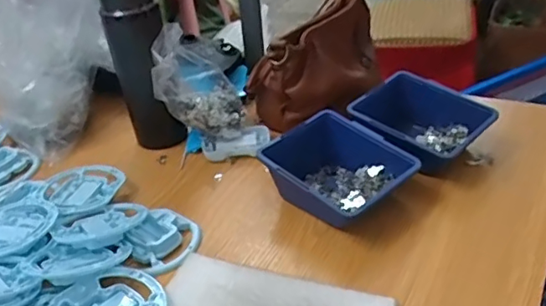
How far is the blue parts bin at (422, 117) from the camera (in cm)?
65.6
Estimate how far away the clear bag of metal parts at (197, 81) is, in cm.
71.3
